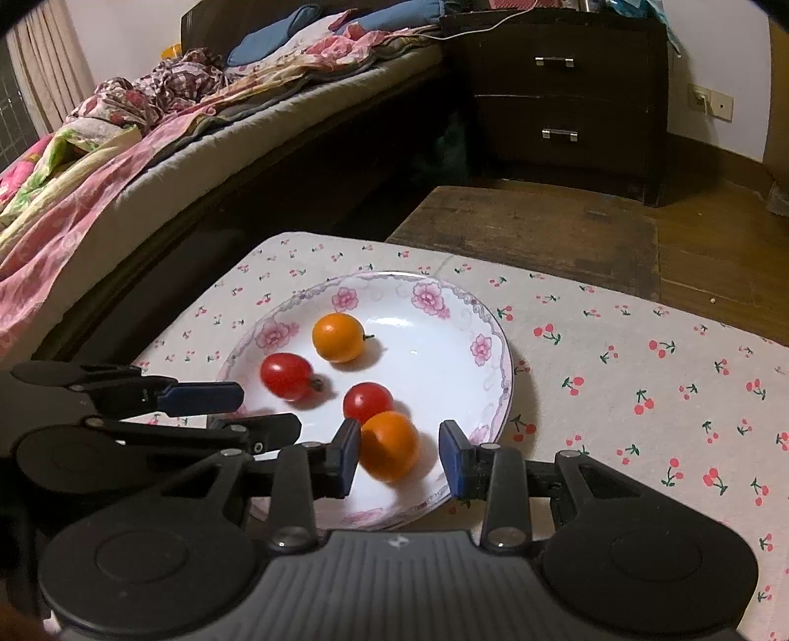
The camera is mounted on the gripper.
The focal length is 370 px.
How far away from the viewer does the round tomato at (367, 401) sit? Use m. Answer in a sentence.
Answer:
In camera coordinates, the round tomato at (367, 401) has a depth of 0.195 metres.
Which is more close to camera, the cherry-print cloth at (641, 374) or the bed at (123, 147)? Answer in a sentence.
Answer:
Looking at the cherry-print cloth at (641, 374) and the bed at (123, 147), the camera sits closer to the cherry-print cloth.
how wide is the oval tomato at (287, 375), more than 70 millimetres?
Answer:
no
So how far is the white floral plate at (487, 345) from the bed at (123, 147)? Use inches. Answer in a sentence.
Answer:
Between the white floral plate at (487, 345) and the bed at (123, 147), the distance is 19.5 inches.
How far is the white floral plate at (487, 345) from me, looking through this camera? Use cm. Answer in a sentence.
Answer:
The white floral plate at (487, 345) appears at a camera distance of 20.6 centimetres.
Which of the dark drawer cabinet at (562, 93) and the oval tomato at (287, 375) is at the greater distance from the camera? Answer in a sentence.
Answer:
Between the dark drawer cabinet at (562, 93) and the oval tomato at (287, 375), the greater distance from the camera belongs to the dark drawer cabinet.
